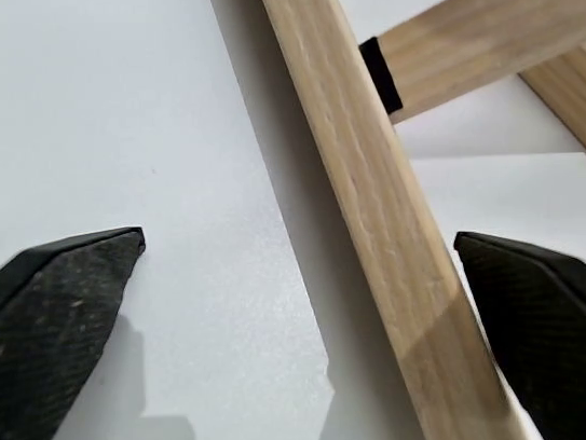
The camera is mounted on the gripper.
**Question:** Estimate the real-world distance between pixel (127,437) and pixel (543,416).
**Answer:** 9.6 centimetres

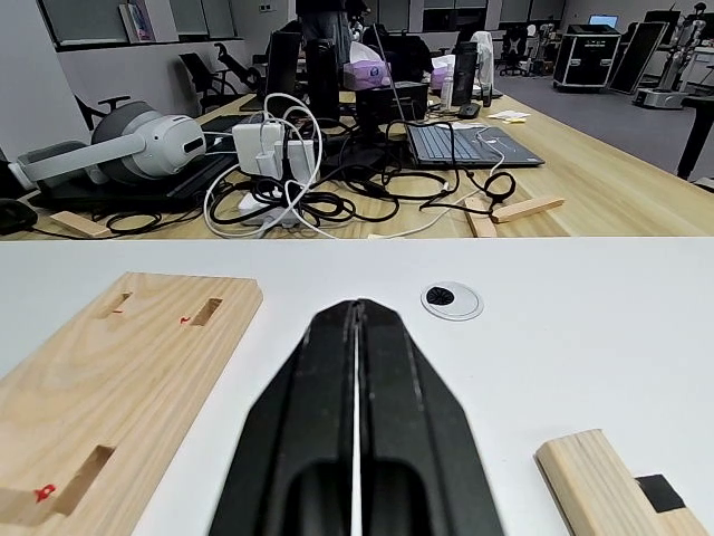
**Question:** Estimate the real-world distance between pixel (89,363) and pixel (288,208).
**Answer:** 26.3 centimetres

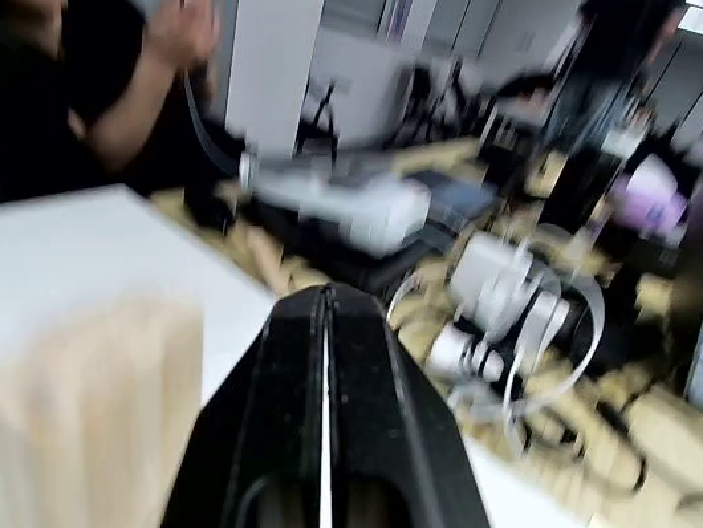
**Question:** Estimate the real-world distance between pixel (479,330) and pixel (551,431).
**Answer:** 11.8 centimetres

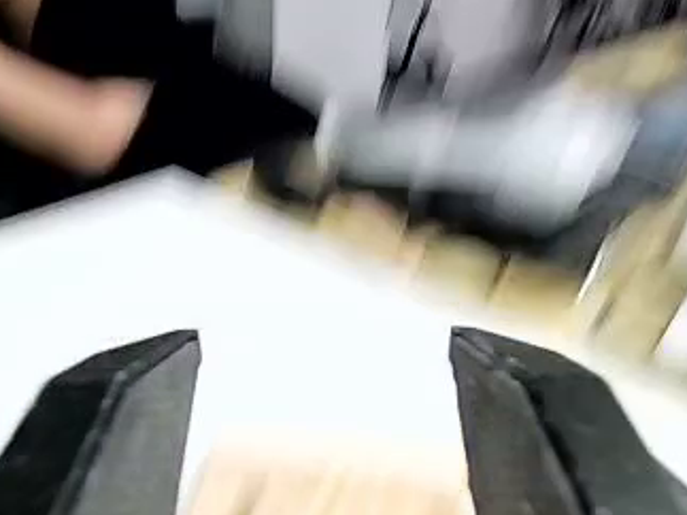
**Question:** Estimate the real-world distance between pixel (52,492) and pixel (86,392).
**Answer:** 1.4 centimetres

